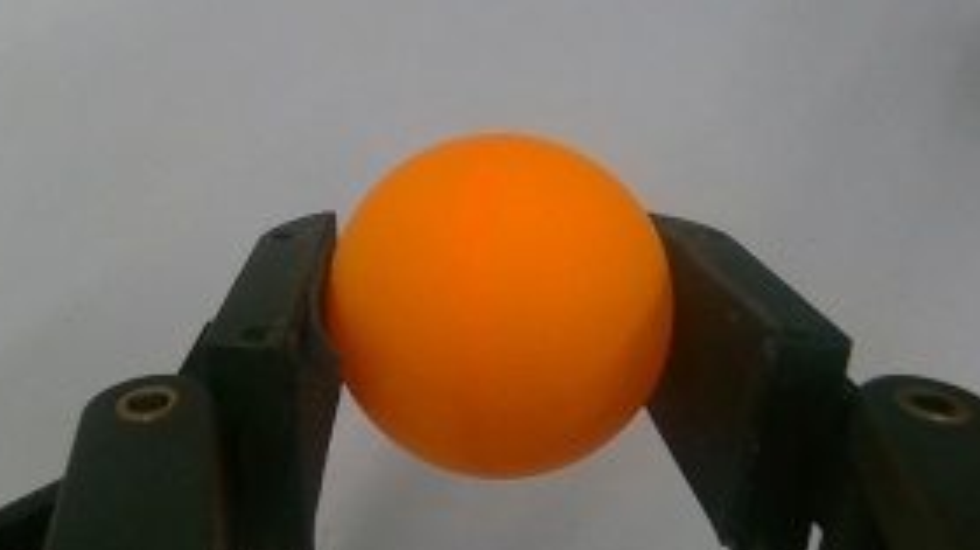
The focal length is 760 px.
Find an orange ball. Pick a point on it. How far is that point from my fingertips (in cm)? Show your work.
Where the fingertips would meet: pixel (478, 310), depth ≈ 11.2 cm
Orange ball: pixel (498, 285), depth ≈ 8.4 cm
Forward = object depth - fingertip depth = 8.4 - 11.2 = -2.8 cm
Right of the fingertips ≈ 0.0 cm
Down from the fingertips ≈ -0.4 cm
Distance = sqrt(forward^2 + right^2 + down^2) = sqrt((-2.8)^2 + 0.0^2 + (-0.4)^2) = 2.8 cm
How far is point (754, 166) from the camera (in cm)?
19.5
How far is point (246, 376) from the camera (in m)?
0.076
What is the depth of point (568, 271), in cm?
8.5
